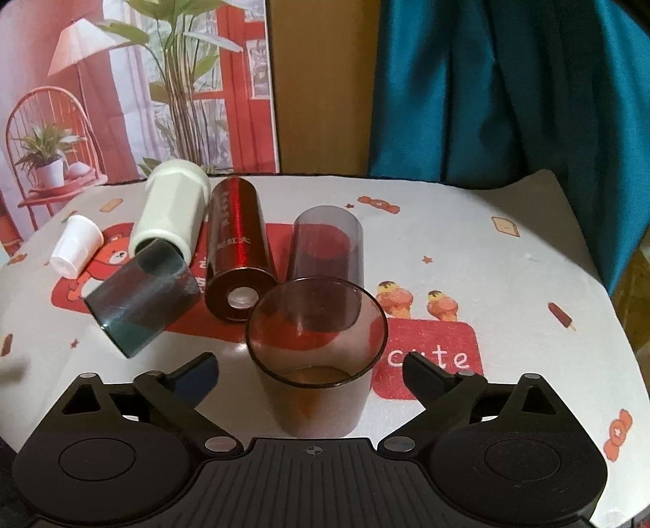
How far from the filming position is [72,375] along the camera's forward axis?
21.1 cm

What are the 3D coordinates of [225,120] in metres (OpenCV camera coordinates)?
(-0.198, -0.378, 0.607)

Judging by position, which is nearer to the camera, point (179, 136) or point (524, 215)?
point (524, 215)

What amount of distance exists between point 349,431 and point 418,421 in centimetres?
12.6

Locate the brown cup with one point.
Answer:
(316, 357)

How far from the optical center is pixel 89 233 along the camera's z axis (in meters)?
0.31

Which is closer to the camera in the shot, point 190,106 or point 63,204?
point 190,106

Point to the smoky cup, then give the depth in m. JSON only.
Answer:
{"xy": [327, 247], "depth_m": 0.234}

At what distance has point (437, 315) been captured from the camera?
256 mm

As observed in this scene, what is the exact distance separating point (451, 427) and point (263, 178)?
477 millimetres

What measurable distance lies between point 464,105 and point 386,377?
0.37 m

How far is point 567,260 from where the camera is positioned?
0.998ft

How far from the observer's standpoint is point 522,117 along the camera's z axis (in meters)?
0.29

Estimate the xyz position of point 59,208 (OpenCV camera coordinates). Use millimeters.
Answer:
(-817, -246, 712)

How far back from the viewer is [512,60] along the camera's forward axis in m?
0.22

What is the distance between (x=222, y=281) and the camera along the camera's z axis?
0.23m

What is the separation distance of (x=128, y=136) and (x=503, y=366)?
34.40 inches

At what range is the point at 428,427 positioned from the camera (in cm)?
6.2

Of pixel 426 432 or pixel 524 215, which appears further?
pixel 524 215
